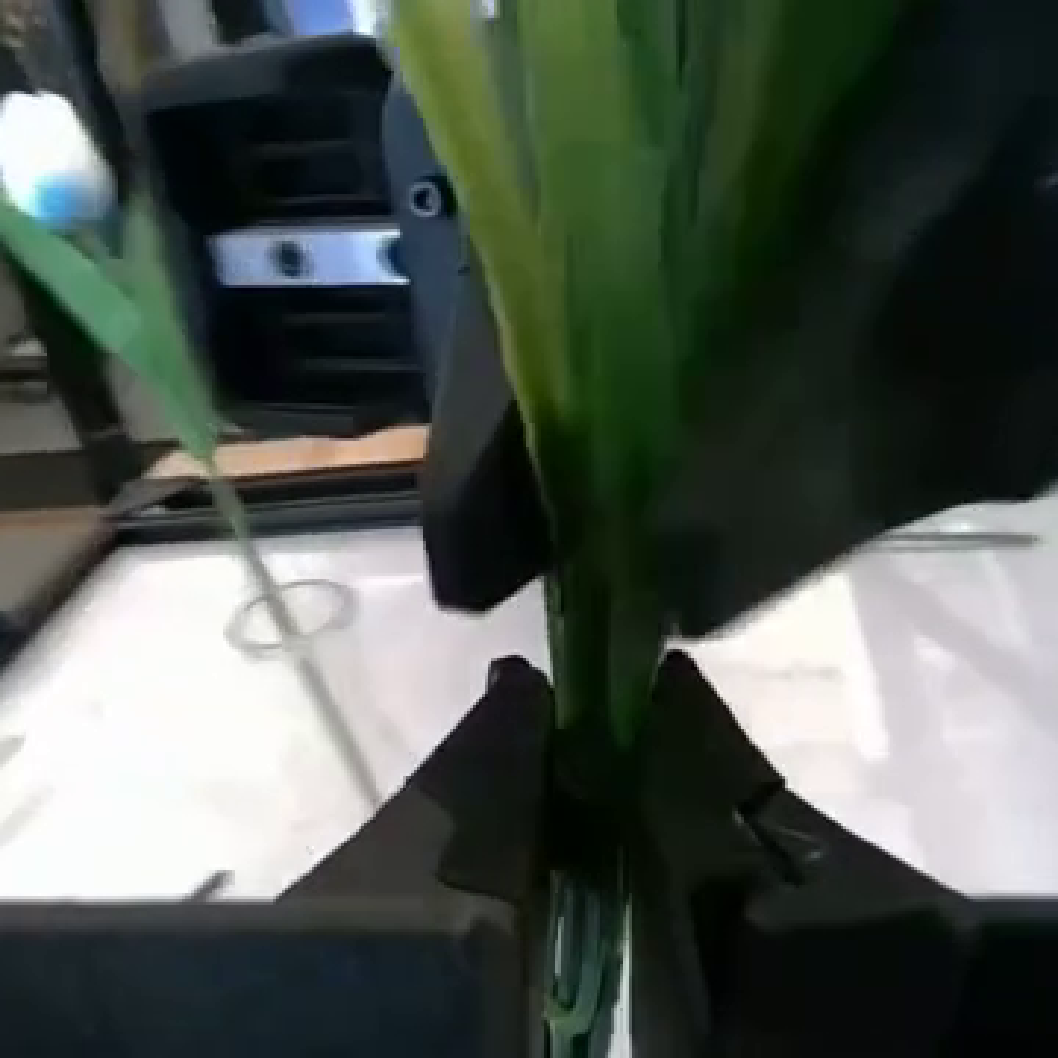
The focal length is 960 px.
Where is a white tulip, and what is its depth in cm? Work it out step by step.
Location: (42, 151)
Endpoints: (8, 95), (81, 225)
Apparent size = √((81 − 8)² + (225 − 95)²) = 149 px
Real size ≈ 5.3 cm
Depth = focal length × real size / apparent size = 960 × 5.3 / 149 = 34.1 cm
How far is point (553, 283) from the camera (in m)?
0.079
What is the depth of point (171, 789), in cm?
49.0
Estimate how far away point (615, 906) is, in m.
0.089
